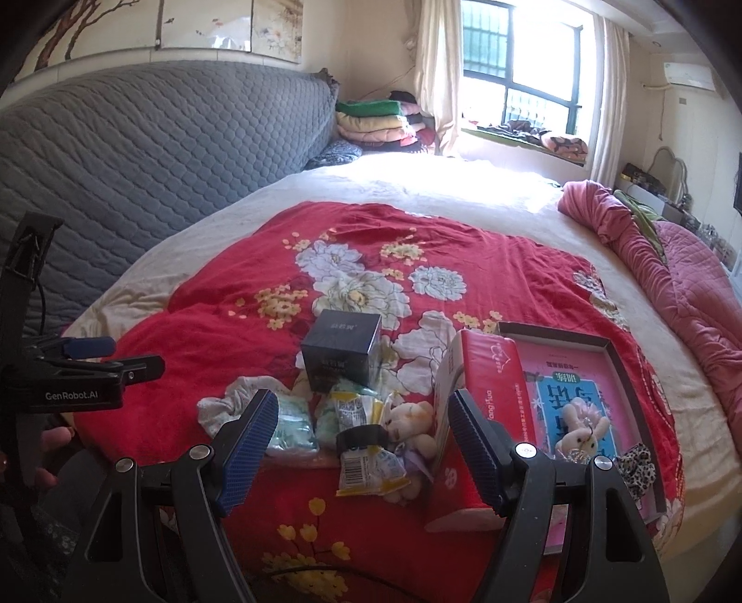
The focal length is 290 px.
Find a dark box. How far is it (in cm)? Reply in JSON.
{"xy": [341, 355], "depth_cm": 29.1}
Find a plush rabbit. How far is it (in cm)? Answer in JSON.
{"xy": [582, 429], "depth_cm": 22.0}
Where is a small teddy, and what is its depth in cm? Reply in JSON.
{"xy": [411, 420], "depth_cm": 25.6}
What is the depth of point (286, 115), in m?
1.068
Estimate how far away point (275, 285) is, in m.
0.470
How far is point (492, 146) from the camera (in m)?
2.260
